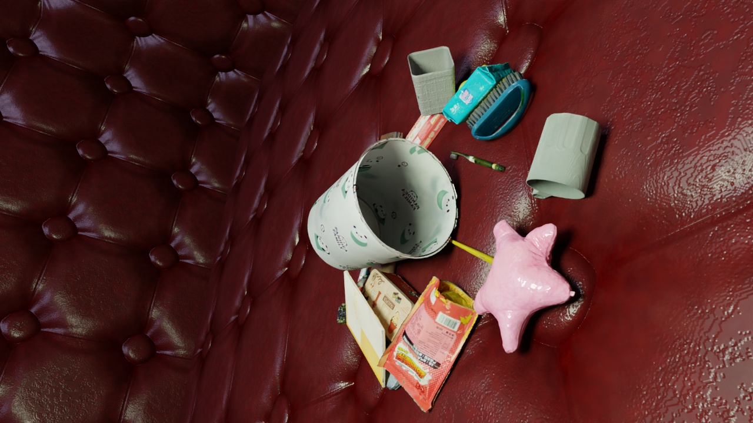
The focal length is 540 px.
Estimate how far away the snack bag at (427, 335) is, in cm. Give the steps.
Edge pixels: (458, 287), (404, 390)
Physical span across the view ≈ 20.2 cm
Span in the image = sqrt((458 - 404)^2 + (390 - 287)^2) = 116 px
Depth = focal length * physical span / span in the image = 540 * 20.2 / 116 = 94.0 cm
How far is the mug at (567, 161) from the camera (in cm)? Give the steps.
Edge pixels: (575, 114), (553, 196)
Physical span across the view ≈ 12.7 cm
Span in the image = sqrt((575 - 553)^2 + (196 - 114)^2) = 85 px
Depth = focal length * physical span / span in the image = 540 * 12.7 / 85 = 80.7 cm
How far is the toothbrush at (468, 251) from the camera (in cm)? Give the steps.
Edge pixels: (450, 240), (492, 261)
Physical span across the view ≈ 8.5 cm
Span in the image = sqrt((492 - 450)^2 + (261 - 240)^2) = 47 px
Depth = focal length * physical span / span in the image = 540 * 8.5 / 47 = 97.7 cm
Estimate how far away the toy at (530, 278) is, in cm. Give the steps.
Edge pixels: (506, 221), (506, 352)
Physical span across the view ≈ 19.0 cm
Span in the image = 352 - 221 = 131 px
Depth = focal length * physical span / span in the image = 540 * 19.0 / 131 = 78.3 cm
